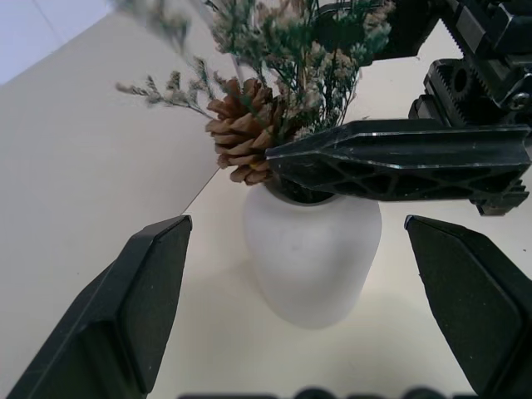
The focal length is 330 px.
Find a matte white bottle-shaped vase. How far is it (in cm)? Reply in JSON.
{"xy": [312, 251], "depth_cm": 16.6}
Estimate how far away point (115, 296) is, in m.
0.061
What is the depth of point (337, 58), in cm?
11.0
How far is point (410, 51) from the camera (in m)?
0.147
